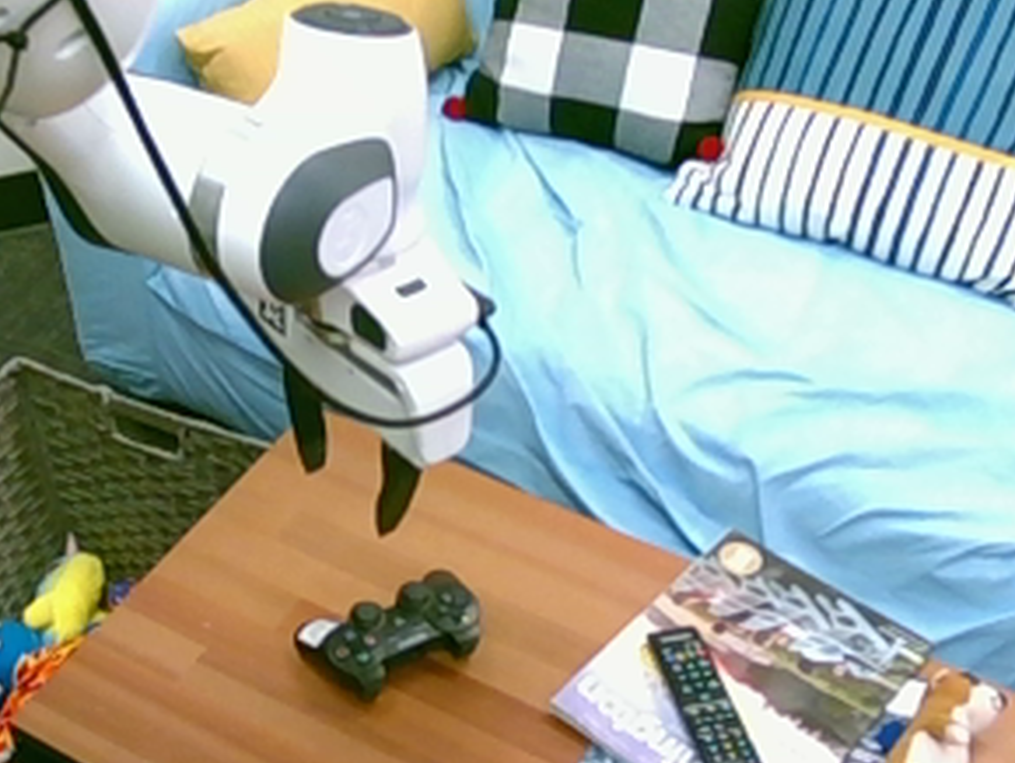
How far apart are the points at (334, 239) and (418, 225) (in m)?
0.119
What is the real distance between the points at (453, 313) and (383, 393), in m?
0.077
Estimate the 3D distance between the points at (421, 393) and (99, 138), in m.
0.237
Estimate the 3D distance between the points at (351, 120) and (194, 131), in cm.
8.4
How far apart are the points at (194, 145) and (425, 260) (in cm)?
17.5
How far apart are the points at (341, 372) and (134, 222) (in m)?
0.199
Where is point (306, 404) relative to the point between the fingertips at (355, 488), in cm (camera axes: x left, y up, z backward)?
3.4, 5.9, 2.1
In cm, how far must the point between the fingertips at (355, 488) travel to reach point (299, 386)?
8.4
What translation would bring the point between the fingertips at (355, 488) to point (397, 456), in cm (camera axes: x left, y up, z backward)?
-2.9, 1.7, 9.1
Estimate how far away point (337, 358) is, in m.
0.929
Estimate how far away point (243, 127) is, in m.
0.755
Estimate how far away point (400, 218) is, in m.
0.845
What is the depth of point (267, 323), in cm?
98.5
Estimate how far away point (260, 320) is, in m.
0.991
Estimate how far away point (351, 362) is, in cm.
91.7
